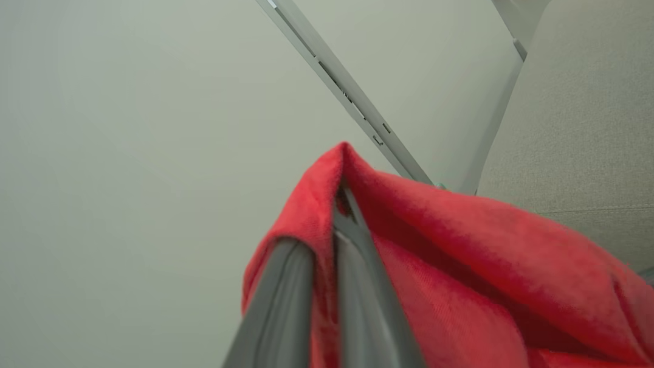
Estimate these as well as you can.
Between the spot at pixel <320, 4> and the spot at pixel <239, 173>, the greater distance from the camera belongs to the spot at pixel <320, 4>.
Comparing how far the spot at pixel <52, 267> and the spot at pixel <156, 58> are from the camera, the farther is the spot at pixel <156, 58>.
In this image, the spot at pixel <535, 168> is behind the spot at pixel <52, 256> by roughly 12.6 cm.
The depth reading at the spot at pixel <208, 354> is 53.0 cm.
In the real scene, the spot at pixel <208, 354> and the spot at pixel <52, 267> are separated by 29.0 cm, point to point.
